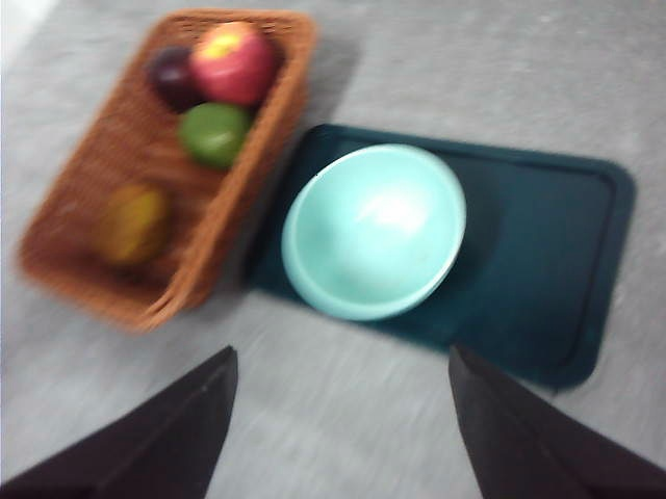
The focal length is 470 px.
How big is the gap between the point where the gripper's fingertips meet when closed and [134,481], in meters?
0.060

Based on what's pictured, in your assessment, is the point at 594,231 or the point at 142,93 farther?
the point at 142,93

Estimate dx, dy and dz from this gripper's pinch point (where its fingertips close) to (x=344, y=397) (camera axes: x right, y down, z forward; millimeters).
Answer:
(2, 76, 208)

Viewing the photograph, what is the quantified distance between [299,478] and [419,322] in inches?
5.28

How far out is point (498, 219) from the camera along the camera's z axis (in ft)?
1.128

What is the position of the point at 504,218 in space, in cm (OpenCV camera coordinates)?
(11.9, -2.1, 34.3)

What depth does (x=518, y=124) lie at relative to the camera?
37.1 cm

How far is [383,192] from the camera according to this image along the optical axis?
0.358 metres

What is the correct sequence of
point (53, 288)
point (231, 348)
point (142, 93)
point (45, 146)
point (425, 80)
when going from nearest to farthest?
point (231, 348), point (53, 288), point (425, 80), point (142, 93), point (45, 146)

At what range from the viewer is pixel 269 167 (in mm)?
422

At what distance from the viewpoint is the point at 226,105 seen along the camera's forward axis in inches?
15.96

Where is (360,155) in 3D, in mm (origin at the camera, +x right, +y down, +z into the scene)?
(14, -67, 338)

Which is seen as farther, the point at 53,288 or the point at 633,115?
the point at 53,288

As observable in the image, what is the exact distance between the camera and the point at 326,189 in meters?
0.347

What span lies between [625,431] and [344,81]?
0.358 metres

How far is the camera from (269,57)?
40.7 centimetres

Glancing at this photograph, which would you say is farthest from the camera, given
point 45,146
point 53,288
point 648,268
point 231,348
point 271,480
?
point 45,146

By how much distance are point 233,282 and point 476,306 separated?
0.655 ft

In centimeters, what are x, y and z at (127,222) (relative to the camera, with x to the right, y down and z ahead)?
(-17.4, -2.0, 38.4)

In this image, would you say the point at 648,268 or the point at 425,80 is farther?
the point at 425,80

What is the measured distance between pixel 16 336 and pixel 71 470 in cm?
47.3

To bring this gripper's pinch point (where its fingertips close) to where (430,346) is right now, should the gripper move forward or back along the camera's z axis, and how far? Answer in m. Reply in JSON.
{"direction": "forward", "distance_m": 0.199}

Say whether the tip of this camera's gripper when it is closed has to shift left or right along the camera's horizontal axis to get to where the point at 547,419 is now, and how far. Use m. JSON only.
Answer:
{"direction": "right", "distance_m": 0.036}

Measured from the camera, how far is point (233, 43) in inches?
15.62

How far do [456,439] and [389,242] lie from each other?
0.144 meters

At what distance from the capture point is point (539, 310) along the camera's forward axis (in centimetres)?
31.0

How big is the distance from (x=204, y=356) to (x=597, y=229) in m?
0.307
